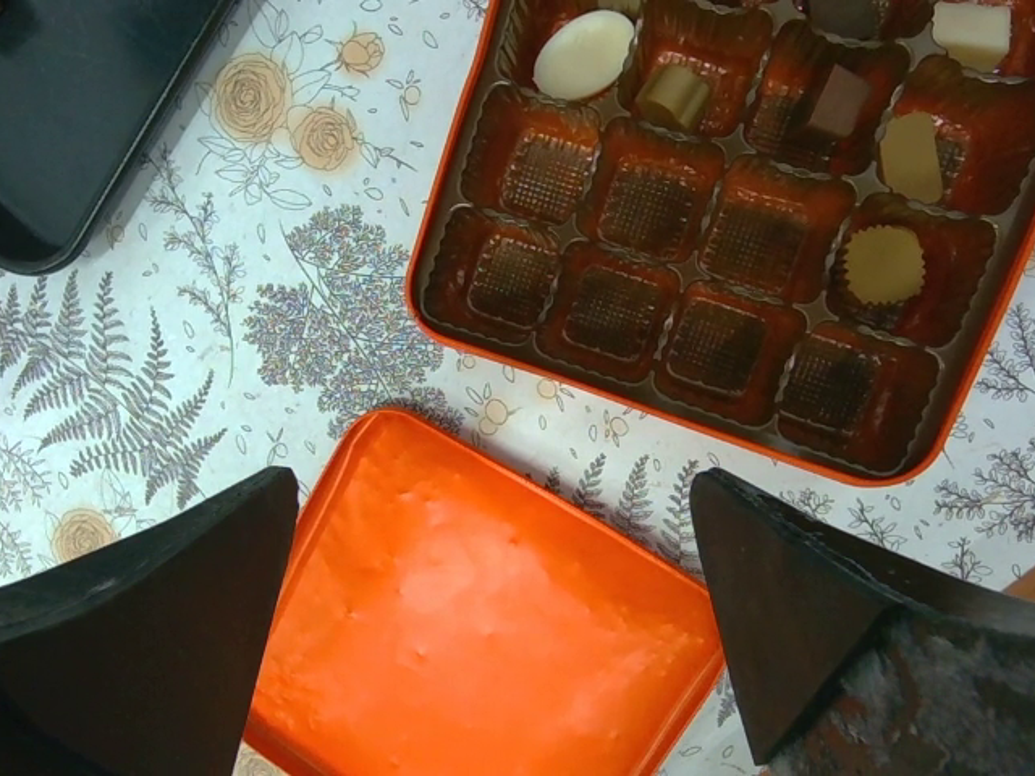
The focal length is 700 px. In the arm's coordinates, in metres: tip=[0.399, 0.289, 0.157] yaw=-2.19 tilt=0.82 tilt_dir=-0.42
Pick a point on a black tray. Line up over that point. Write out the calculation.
Black tray: at (16, 154)
Where the gripper would land: (571, 411)
Offset right in the picture ~ -0.271 m
Offset up in the picture ~ 0.124 m
Picture right, in the arm's axes = (cos(yaw), sin(yaw)) = (cos(-2.19), sin(-2.19)) = (-0.580, -0.814)
Picture up, in the arm's axes = (-sin(yaw), cos(yaw)) = (0.814, -0.580)
Move = offset right * picture right + offset up * picture up = -0.271 * (-0.580, -0.814) + 0.124 * (0.814, -0.580) = (0.258, 0.149) m
Target = tip + move = (0.399, 0.289) + (0.258, 0.149) = (0.657, 0.438) m
Distance to move = sqrt(0.258**2 + 0.149**2) = 0.298 m
Lined up to begin with (within 0.02 m)? 0.298 >= 0.02, so no
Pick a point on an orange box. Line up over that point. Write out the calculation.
Orange box: at (492, 647)
Where the gripper would land: (571, 411)
Offset right in the picture ~ -0.034 m
Offset up in the picture ~ -0.105 m
Picture right, in the arm's axes = (cos(yaw), sin(yaw)) = (cos(-2.19), sin(-2.19)) = (-0.580, -0.814)
Picture up, in the arm's axes = (-sin(yaw), cos(yaw)) = (0.814, -0.580)
Move = offset right * picture right + offset up * picture up = -0.034 * (-0.580, -0.814) + (-0.105) * (0.814, -0.580) = (-0.066, 0.089) m
Target = tip + move = (0.399, 0.289) + (-0.066, 0.089) = (0.333, 0.378) m
Distance to move = sqrt((-0.066)**2 + 0.089**2) = 0.111 m
Lined up to begin with (within 0.02 m)? 0.111 >= 0.02, so no
